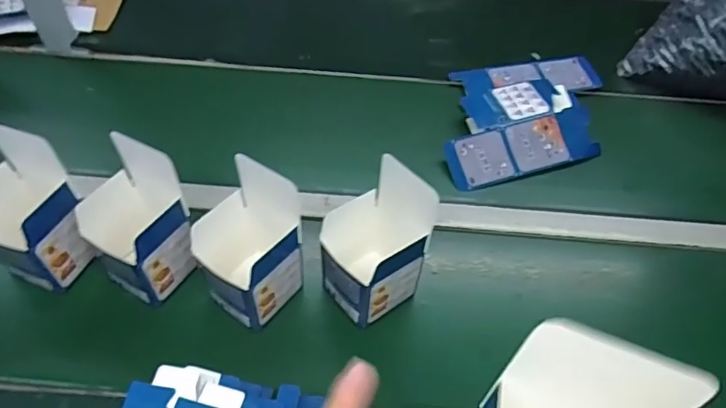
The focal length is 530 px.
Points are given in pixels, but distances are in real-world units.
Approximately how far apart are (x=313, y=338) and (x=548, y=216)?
35.8 cm

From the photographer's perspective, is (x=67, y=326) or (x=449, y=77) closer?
(x=67, y=326)

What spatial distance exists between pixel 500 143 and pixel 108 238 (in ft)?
1.719

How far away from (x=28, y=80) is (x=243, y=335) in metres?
0.545

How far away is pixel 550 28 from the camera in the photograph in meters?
0.921

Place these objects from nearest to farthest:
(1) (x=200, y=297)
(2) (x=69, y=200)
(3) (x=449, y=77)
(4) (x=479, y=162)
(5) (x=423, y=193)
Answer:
1. (5) (x=423, y=193)
2. (2) (x=69, y=200)
3. (1) (x=200, y=297)
4. (4) (x=479, y=162)
5. (3) (x=449, y=77)

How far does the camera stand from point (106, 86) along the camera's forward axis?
874mm

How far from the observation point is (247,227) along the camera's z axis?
24.03 inches

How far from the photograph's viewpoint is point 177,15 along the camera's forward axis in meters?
0.923

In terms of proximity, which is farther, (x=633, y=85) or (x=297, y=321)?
(x=633, y=85)

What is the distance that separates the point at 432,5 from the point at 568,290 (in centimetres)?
55.2

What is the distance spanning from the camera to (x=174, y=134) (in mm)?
919

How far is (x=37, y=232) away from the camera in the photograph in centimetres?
55.2

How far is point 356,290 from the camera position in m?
0.567

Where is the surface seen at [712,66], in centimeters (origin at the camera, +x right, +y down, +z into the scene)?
(52.0, -20.4, 78.7)

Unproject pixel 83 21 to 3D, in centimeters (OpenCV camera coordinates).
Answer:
(-46.9, -30.6, 88.6)

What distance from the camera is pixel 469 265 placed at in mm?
667

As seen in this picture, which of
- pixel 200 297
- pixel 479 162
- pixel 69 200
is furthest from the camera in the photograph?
pixel 479 162

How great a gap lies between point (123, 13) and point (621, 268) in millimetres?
885

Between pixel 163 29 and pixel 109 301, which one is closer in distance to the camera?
pixel 109 301

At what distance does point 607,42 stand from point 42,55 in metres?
0.939

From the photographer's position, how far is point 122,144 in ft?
1.857

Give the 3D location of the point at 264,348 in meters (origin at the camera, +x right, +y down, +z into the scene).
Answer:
(-0.127, 0.185, 0.676)
